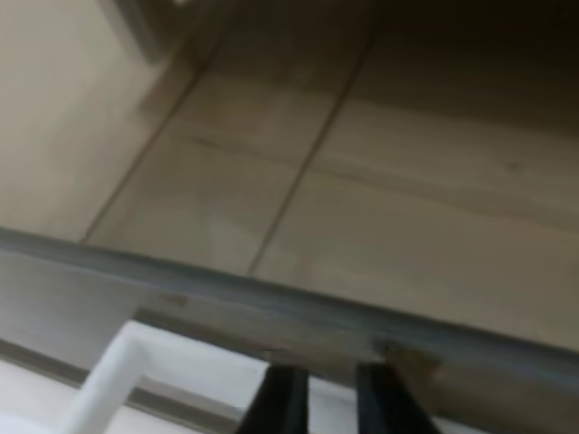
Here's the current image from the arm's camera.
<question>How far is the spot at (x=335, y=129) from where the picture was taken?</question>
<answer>The spot at (x=335, y=129) sits about 0.26 meters away.</answer>
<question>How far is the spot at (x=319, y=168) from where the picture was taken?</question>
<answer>The spot at (x=319, y=168) sits about 0.25 meters away.</answer>
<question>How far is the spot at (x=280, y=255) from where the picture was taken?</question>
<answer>The spot at (x=280, y=255) sits about 0.23 meters away.</answer>
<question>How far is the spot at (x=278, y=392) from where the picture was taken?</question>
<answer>The spot at (x=278, y=392) sits about 0.10 meters away.</answer>
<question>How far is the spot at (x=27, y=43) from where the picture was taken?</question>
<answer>The spot at (x=27, y=43) sits about 0.24 meters away.</answer>
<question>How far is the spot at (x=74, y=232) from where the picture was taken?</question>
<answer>The spot at (x=74, y=232) sits about 0.26 meters away.</answer>
